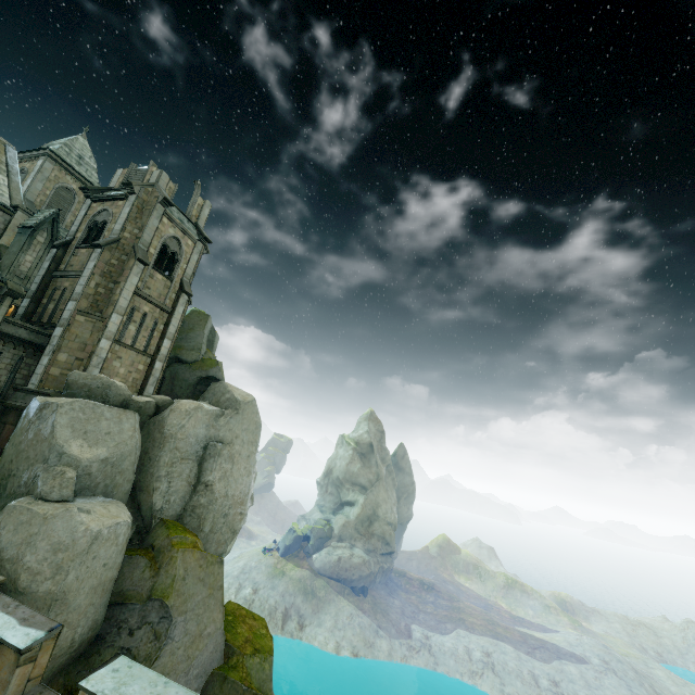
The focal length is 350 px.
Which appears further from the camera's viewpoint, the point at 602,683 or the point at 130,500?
the point at 602,683

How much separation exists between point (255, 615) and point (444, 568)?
65.1 m

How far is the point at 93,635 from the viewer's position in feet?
47.9

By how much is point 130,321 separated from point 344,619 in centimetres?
4715

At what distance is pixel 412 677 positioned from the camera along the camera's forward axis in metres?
41.8

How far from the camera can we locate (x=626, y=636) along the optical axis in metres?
64.2

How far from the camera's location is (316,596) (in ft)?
160

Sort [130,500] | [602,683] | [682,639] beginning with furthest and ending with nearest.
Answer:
[682,639]
[602,683]
[130,500]

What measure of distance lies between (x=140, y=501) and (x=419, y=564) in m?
70.8

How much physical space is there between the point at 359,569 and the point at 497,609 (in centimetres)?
2999

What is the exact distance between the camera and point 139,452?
1889 cm

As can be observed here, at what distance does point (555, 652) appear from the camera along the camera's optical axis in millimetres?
47750

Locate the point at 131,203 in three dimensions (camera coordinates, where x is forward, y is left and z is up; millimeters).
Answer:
(22969, 14248, 9510)

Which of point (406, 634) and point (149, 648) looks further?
point (406, 634)

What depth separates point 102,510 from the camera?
15180 millimetres

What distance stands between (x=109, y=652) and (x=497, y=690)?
1848 inches

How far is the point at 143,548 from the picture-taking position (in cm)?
1784

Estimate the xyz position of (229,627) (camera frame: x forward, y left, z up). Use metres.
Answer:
(18.72, 6.35, -15.06)

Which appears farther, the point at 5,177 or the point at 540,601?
the point at 540,601

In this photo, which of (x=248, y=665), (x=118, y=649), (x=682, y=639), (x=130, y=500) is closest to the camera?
(x=118, y=649)

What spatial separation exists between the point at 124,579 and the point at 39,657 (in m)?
12.2

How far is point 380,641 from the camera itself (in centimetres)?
4519

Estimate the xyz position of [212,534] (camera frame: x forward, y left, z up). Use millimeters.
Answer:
(21141, 8225, -11396)
